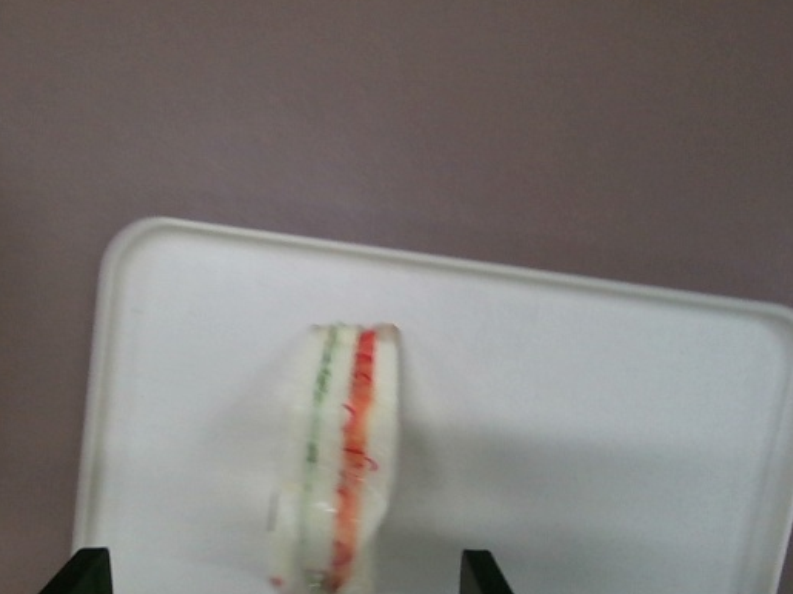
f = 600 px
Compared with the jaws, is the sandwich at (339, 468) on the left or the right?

right

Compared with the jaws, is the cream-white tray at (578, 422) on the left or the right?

right

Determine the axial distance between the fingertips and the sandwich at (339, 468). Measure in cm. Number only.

10.0

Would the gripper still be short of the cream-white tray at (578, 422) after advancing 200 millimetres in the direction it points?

No.

